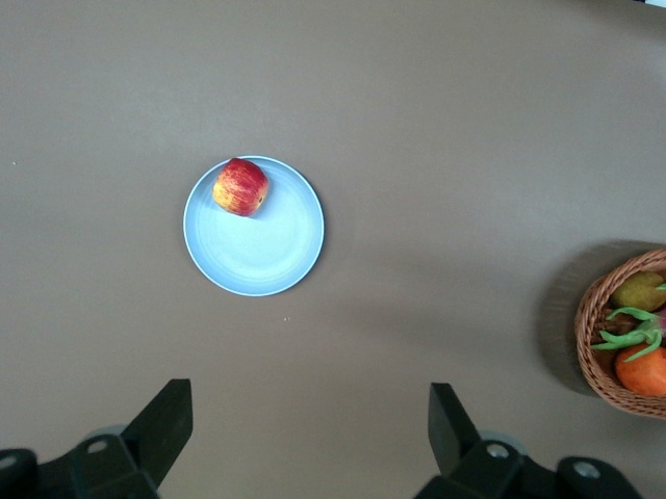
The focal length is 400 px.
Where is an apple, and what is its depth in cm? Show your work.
Position in the image: (241, 184)
Opposite edges: (229, 211), (253, 163)
Size in the image = sqrt((253 - 229)^2 + (211 - 163)^2) = 54 px
Physical size ≈ 7.0 cm
Distance from the camera = focal length * physical size / size in the image = 400 * 7.0 / 54 = 51.9 cm
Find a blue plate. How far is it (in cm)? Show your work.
Position in the image: (257, 255)
Opposite edges: (183, 226), (323, 226)
Size in the image = 323 - 183 = 140 px
Physical size ≈ 20.1 cm
Distance from the camera = focal length * physical size / size in the image = 400 * 20.1 / 140 = 57.4 cm
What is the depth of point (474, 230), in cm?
59.8
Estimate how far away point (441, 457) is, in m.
0.132
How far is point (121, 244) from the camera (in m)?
0.603
